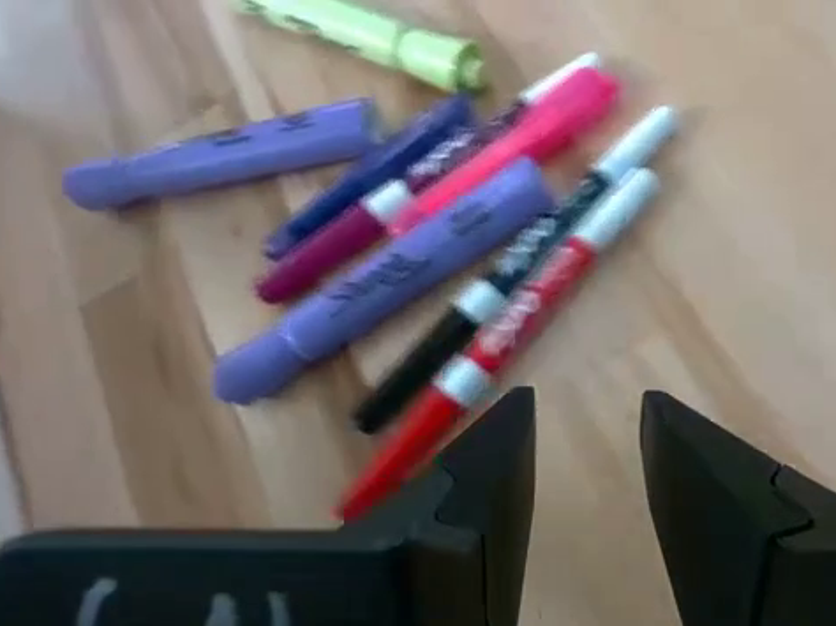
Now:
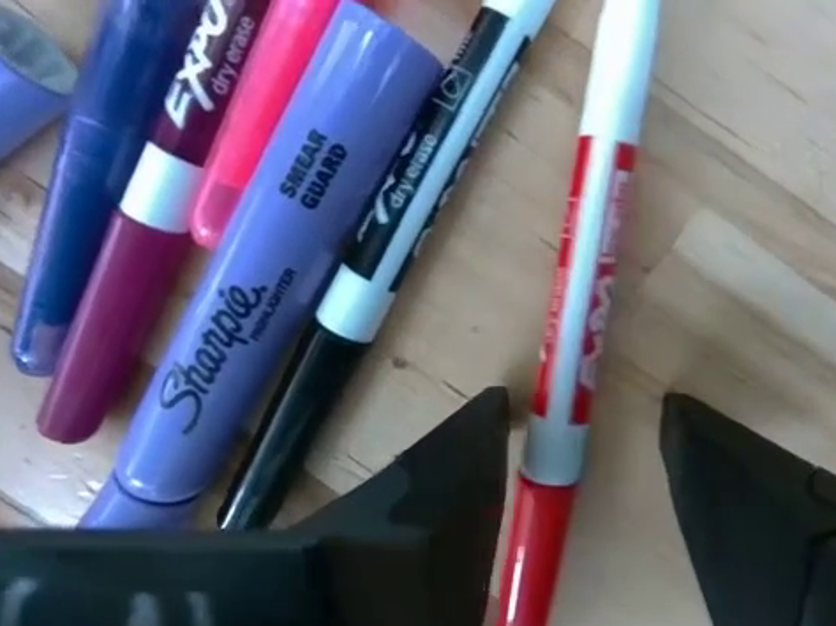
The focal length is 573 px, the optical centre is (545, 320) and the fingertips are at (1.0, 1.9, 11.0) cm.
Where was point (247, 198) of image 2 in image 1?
[428, 218]
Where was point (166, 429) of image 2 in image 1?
[322, 310]
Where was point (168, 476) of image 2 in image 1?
[309, 340]
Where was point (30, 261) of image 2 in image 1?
[302, 206]
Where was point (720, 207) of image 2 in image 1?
[671, 341]
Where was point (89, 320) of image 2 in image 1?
[314, 242]
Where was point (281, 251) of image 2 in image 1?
[430, 249]
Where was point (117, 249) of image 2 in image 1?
[346, 216]
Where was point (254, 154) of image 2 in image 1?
[444, 202]
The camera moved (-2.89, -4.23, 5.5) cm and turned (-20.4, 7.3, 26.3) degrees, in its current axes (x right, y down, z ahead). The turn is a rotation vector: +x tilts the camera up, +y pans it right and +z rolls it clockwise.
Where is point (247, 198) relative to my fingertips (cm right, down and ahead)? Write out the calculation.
In image 1: (428, 218)
Lens distortion: small
Without the rotation = (428, 218) rotated by (20.4, -7.3, -26.3) degrees = (242, 77)
Parallax in y = 77 - 198 = -121 px
Pixels from centre = 77 - 320 = -243 px
Depth = (focal length * move down - pixels from centre * move ahead) / parallax = (573 * (-4.23) - (-243) * 5.5) / (-121) = (-2423.79 - (-1336.5)) / (-121) = -1087.29 / (-121) = 9.0 cm
Right of the camera = (x - centre x) * depth / focal length = (247 - 545) * 9.0 / 573 = -4.7 cm
Down from the camera = (y - centre y) * depth / focal length = (198 - 320) * 9.0 / 573 = -1.9 cm
Offset = (right, down, depth) - fingertips = (-4.7, -1.9, 9.0) - (1.0, 1.9, 11.0) = (-5.7, -3.8, -2.0) cm
Would the fingertips close on that exact spot? no
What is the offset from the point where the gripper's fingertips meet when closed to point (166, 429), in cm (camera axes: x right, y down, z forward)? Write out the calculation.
In image 1: (322, 310)
Lens distortion: small
Without the rotation = (322, 310) rotated by (20.4, -7.3, -26.3) degrees = (196, 229)
Parallax in y = 229 - 429 = -200 px
Pixels from centre = 229 - 320 = -91 px
Depth = (focal length * move down - pixels from centre * move ahead) / parallax = (573 * (-4.23) - (-91) * 5.5) / (-200) = (-2423.79 - (-500.5)) / (-200) = -1923.29 / (-200) = 9.6 cm
Right of the camera = (x - centre x) * depth / focal length = (166 - 545) * 9.6 / 573 = -6.3 cm
Down from the camera = (y - centre y) * depth / focal length = (429 - 320) * 9.6 / 573 = 1.8 cm
Offset = (right, down, depth) - fingertips = (-6.3, 1.8, 9.6) - (1.0, 1.9, 11.0) = (-7.3, -0.1, -1.4) cm
Would the fingertips close on that exact spot? no
